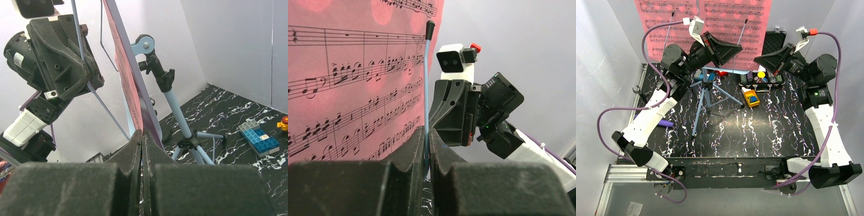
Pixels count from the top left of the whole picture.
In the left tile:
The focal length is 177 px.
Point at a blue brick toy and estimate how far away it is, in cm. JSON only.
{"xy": [258, 137], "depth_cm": 59.9}
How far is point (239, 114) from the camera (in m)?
0.758
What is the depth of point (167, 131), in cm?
86.0
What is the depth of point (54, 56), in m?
0.209
